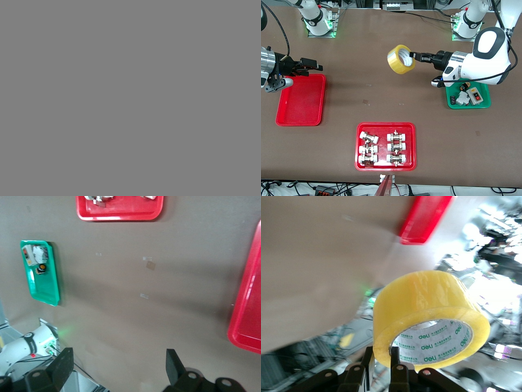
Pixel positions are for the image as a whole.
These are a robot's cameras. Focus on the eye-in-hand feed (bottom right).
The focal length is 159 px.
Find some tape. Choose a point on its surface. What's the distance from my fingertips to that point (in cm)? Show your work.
Where the fingertips would meet: at (382, 355), depth ≈ 16.4 cm
Tape: at (428, 316), depth ≈ 11.6 cm
Forward = object depth − fingertip depth = 11.6 − 16.4 = -4.8 cm
Right of the fingertips ≈ 3.7 cm
Down from the fingertips ≈ -4.7 cm
Total distance = √(forward² + right² + down²) = √((-4.8)² + 3.7² + (-4.7)²) = 7.7 cm
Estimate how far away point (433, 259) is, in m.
1.31
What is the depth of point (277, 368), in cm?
119.8
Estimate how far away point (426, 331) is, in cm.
20.4
